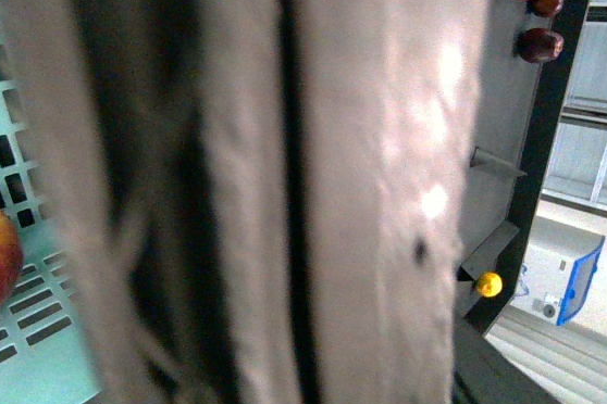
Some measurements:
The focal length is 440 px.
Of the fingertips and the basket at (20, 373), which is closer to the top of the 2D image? The fingertips
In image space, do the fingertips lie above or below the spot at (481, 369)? Above
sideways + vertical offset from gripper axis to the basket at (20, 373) Left by 13.4 centimeters, down by 11.4 centimeters
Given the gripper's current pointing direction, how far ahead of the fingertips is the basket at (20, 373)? 5.1 centimeters
